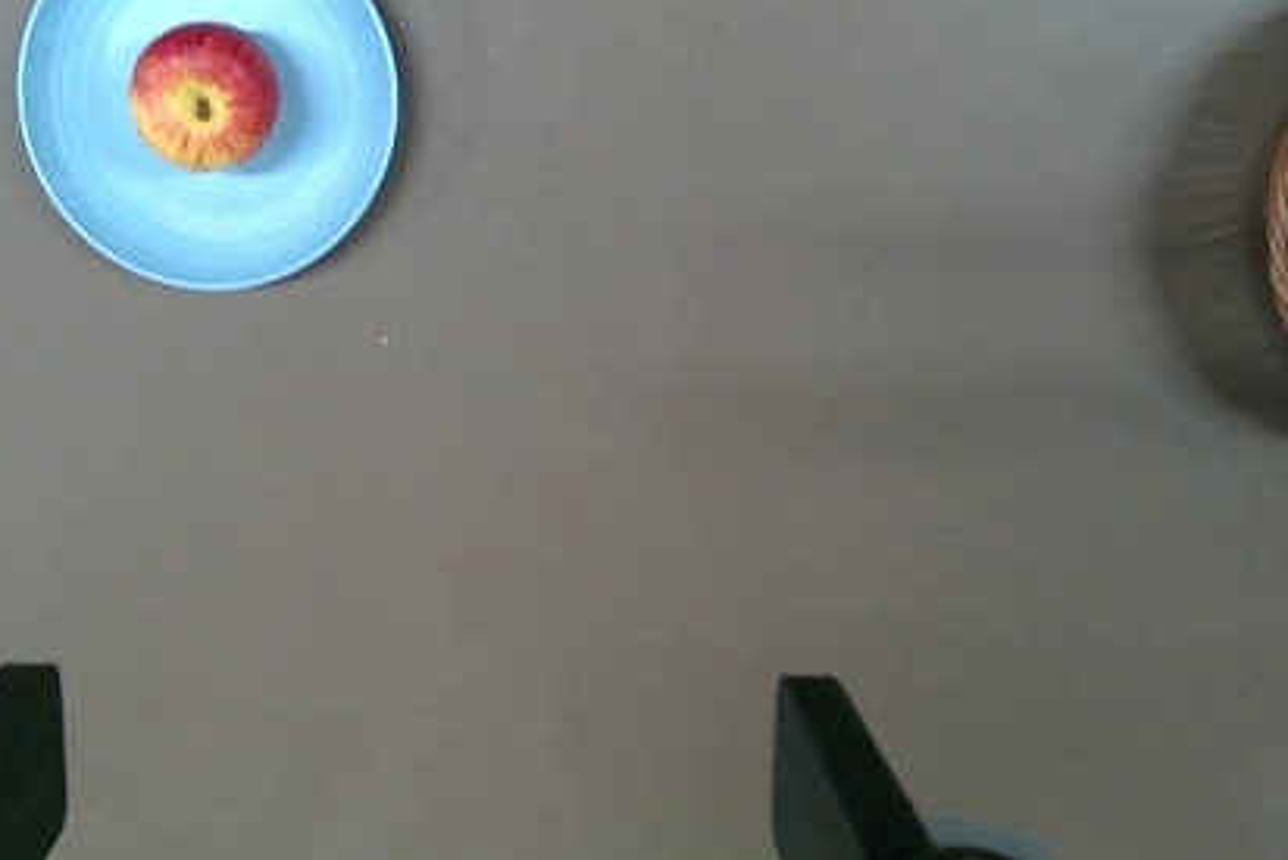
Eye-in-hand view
**Grasp planning: width of the apple at (207,86)?**
about 7.1 centimetres

